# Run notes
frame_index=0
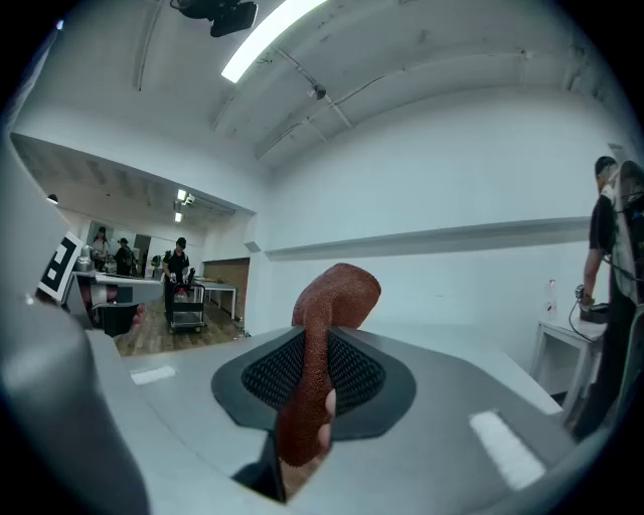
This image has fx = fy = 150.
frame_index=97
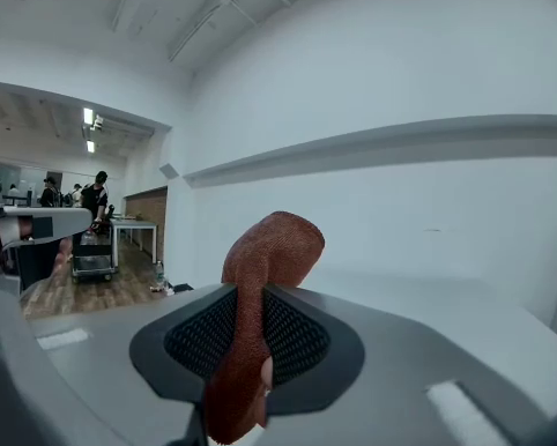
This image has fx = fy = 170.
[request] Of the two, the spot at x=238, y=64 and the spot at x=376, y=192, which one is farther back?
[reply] the spot at x=238, y=64
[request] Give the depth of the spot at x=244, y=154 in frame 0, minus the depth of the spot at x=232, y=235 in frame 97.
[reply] 0.54 m
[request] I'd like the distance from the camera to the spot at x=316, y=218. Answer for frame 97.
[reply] around 1.06 m
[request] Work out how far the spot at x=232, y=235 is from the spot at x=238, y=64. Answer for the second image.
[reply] around 1.62 m
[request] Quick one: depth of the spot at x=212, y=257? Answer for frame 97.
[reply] around 1.67 m
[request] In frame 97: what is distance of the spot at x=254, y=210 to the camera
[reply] around 1.34 m
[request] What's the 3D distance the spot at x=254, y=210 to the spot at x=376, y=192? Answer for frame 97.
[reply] around 0.85 m
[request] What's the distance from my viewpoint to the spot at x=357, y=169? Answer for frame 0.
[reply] around 1.42 m
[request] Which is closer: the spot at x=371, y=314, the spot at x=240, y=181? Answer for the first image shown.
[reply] the spot at x=371, y=314
